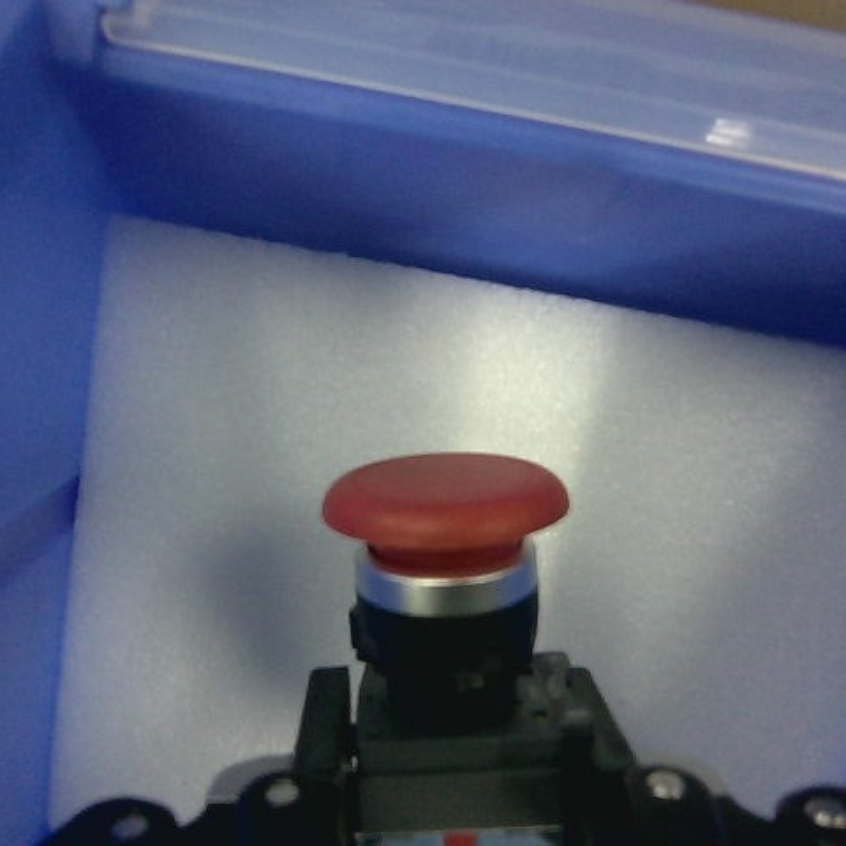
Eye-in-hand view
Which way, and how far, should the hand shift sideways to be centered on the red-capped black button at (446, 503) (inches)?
left by 0.1
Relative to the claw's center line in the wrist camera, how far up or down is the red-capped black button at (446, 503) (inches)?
up by 1.9
